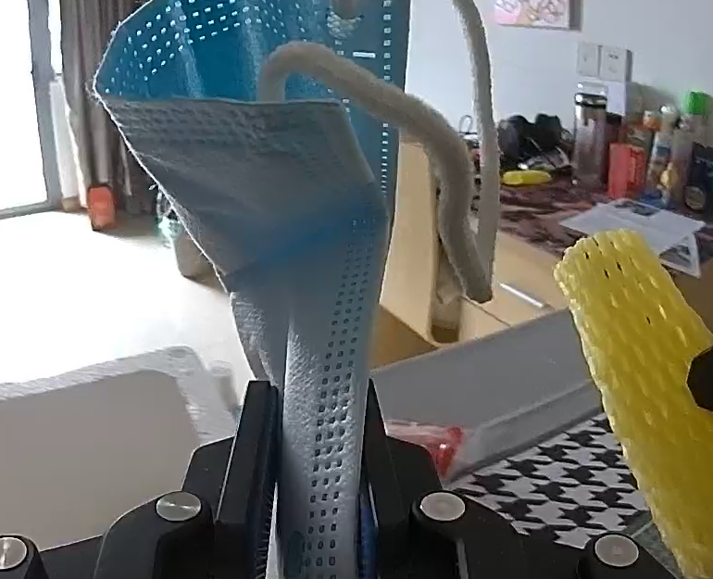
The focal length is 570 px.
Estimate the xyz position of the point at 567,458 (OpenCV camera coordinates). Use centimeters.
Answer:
(18.1, 14.5, 45.1)

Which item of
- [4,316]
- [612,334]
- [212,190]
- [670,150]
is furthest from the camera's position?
[4,316]

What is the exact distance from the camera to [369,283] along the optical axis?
0.12 m

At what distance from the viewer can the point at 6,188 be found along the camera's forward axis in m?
3.19

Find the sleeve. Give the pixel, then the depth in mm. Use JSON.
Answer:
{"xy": [674, 402], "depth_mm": 144}

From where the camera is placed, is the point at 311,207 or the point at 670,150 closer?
the point at 311,207

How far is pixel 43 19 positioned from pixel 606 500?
3807mm

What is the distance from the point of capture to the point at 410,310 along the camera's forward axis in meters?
1.30

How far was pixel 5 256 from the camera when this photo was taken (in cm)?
270.0

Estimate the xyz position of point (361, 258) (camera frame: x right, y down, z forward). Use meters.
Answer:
(0.001, -0.007, 0.122)

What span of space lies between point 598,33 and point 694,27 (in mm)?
293

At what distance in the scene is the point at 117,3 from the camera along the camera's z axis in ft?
9.78

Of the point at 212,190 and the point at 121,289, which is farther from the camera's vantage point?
the point at 121,289

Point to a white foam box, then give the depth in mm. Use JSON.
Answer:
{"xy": [44, 439], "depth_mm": 260}

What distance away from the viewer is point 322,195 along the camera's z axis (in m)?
0.11

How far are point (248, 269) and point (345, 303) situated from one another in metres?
0.03

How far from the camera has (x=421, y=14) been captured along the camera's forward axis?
187.2 centimetres

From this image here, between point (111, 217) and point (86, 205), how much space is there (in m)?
0.17

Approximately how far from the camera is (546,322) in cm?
66.9

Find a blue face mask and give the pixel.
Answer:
[267, 180]
